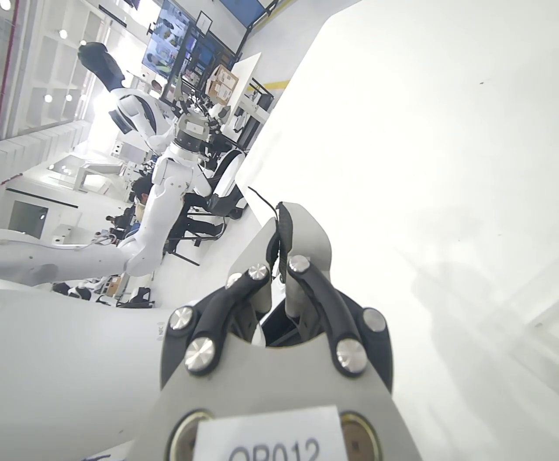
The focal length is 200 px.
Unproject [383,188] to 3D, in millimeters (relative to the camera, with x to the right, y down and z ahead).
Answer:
(135, -42, 288)

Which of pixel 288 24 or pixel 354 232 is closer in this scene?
pixel 354 232

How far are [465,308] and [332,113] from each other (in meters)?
0.407

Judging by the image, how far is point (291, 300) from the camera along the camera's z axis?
3.61 inches

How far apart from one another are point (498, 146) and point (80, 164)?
578.4 centimetres

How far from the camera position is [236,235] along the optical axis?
196.2 cm

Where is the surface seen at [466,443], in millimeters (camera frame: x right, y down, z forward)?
(140, 183, 154)

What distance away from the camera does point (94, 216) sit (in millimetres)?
3650

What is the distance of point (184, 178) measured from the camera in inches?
22.78

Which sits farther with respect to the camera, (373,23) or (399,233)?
(373,23)

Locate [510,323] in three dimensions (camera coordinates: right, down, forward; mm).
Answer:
(180, 89, 161)

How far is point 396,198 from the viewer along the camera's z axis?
0.269 m

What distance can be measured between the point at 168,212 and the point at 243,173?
0.282 meters

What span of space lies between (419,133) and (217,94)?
5.771 ft

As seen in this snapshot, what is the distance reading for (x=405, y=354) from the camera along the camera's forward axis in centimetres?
20.5

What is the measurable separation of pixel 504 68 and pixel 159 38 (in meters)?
4.733

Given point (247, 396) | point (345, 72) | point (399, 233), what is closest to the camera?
point (247, 396)

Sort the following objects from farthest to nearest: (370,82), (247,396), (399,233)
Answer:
(370,82), (399,233), (247,396)

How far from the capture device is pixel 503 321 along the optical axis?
164 mm

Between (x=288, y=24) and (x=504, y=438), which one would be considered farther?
(x=288, y=24)

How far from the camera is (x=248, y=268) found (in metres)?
0.088

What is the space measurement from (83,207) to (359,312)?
525.2 centimetres

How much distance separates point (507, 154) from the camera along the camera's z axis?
0.196 meters
